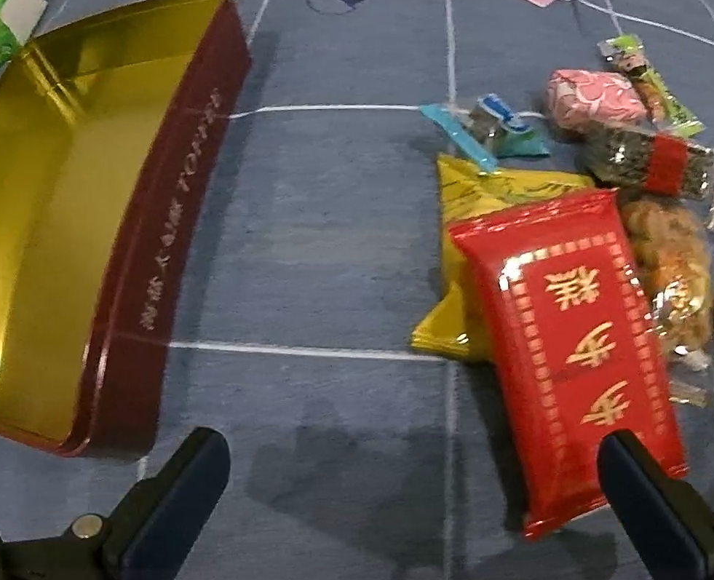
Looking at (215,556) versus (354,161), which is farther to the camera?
(354,161)

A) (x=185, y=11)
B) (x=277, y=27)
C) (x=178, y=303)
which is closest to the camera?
(x=178, y=303)

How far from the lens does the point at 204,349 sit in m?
0.177

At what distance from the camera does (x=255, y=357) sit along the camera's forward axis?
0.174m

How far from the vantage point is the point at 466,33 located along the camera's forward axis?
23.2cm

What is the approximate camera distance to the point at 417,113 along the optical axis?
0.692 ft

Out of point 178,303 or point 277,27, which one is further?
point 277,27

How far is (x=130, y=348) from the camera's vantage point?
0.490 feet

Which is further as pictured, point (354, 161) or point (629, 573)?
point (354, 161)

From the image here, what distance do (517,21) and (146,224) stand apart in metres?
0.245

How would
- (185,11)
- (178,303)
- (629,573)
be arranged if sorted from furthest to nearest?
(185,11)
(178,303)
(629,573)

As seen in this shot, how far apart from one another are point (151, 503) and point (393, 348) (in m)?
0.113

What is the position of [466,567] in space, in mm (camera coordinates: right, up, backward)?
(37, -102, -137)

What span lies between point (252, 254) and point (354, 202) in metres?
0.050

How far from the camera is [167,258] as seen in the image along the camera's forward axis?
17.5cm

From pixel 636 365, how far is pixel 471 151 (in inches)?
4.27

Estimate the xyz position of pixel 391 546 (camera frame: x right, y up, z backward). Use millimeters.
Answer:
(10, -93, -143)

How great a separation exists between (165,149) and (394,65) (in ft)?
0.440

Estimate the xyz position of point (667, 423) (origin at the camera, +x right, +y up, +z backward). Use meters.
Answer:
(0.100, -0.044, -0.116)

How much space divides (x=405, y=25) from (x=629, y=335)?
0.219 m

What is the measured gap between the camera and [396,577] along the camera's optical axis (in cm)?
13.9

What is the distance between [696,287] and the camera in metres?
0.146

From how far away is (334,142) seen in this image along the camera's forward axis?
208 millimetres
